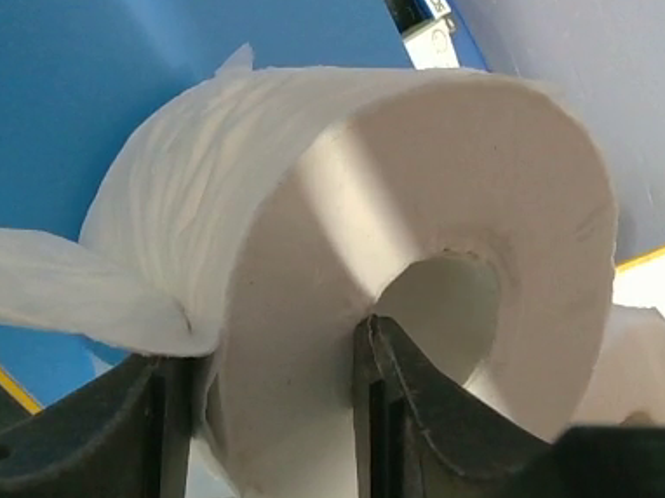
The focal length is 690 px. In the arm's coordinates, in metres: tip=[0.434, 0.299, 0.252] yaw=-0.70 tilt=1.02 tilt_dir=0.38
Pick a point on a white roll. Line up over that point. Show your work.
White roll: pixel (460, 190)
Where the gripper would land: (282, 325)
Offset right in the picture ~ 0.018 m
Offset up in the picture ~ 0.028 m
Picture right, in the arm's axes = (cos(yaw), sin(yaw)) = (cos(-0.70), sin(-0.70)) = (0.765, -0.644)
Picture up, in the arm's axes = (-sin(yaw), cos(yaw)) = (0.644, 0.765)
Move = offset right * picture right + offset up * picture up = 0.018 * (0.765, -0.644) + 0.028 * (0.644, 0.765) = (0.032, 0.010) m
New position = tip + move = (0.434, 0.299) + (0.032, 0.010) = (0.466, 0.309) m
Length of the move = sqrt(0.032**2 + 0.010**2) = 0.034 m
Lined up before moving (within 0.02 m)? 0.034 >= 0.02, so no
